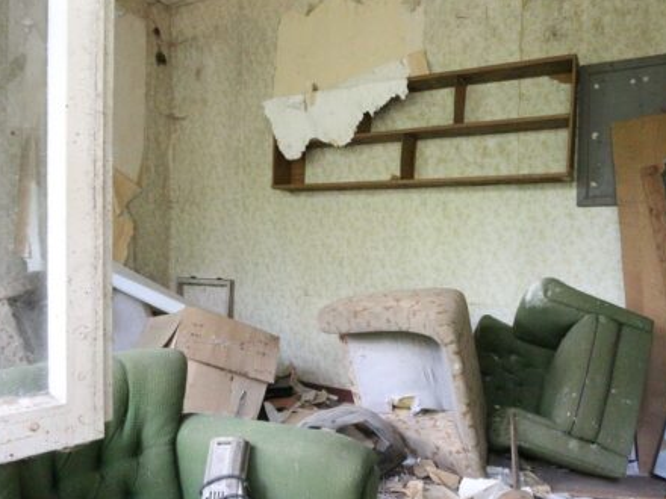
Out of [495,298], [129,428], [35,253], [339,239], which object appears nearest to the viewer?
[35,253]

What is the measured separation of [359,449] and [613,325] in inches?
58.2

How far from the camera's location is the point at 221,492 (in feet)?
4.06

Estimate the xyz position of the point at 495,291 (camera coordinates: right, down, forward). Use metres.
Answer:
(0.92, 0.24, 2.94)

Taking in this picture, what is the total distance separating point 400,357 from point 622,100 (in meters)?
1.72

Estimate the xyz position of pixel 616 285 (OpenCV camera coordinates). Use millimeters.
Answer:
(1431, 182, 2607)

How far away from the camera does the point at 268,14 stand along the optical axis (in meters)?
3.81

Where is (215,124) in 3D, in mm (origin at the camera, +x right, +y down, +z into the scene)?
(-875, -932, 4062)

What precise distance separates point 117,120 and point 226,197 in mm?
911

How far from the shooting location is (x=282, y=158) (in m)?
3.68

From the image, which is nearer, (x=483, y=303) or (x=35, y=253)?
(x=35, y=253)

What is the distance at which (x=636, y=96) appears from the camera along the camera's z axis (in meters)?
2.60

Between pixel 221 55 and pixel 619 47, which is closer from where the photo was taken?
pixel 619 47

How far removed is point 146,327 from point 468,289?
1783 millimetres

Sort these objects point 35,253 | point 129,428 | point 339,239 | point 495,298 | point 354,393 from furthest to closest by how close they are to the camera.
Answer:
1. point 339,239
2. point 495,298
3. point 354,393
4. point 129,428
5. point 35,253

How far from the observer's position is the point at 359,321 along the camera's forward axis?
6.98 feet

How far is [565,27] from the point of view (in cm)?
280

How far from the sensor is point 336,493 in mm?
1206

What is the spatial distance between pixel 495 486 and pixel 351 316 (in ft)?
2.82

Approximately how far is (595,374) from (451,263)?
109 cm

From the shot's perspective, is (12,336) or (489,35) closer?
(12,336)

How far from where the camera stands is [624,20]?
2.66 meters

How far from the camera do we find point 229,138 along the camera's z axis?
399 centimetres
